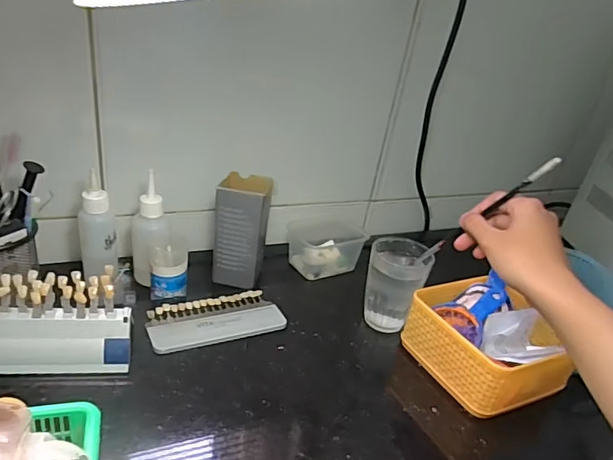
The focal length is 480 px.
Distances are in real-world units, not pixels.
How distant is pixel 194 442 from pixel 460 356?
25.7 cm

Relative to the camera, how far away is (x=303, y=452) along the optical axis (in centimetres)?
38.8

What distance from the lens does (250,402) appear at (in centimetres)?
42.9

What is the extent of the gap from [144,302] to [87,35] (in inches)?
11.90

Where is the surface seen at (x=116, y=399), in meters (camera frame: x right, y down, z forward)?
(-0.169, 0.150, 0.407)

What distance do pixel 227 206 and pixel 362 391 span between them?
25.7 centimetres

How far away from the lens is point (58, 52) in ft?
1.699

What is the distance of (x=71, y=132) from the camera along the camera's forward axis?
0.555 meters

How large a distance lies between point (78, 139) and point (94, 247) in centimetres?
13.0

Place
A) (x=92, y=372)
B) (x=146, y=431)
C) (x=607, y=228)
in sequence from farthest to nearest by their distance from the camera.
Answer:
1. (x=607, y=228)
2. (x=92, y=372)
3. (x=146, y=431)

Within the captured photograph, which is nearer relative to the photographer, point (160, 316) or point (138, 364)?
point (138, 364)

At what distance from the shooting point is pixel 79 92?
542 millimetres

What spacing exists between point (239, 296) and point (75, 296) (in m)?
0.187

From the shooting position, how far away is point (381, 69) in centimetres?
71.2

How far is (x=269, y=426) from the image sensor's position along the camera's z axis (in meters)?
0.407

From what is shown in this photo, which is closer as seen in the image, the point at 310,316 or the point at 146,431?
the point at 146,431

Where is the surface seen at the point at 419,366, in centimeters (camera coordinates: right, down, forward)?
(11.8, 14.6, 51.3)

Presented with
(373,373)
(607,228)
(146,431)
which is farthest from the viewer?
(607,228)

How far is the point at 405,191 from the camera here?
0.785 meters

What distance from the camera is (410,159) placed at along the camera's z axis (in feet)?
2.469

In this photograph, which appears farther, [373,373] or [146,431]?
[373,373]

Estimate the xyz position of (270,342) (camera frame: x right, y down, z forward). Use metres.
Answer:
(-0.039, 0.121, 0.505)

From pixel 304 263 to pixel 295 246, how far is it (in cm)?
2.6
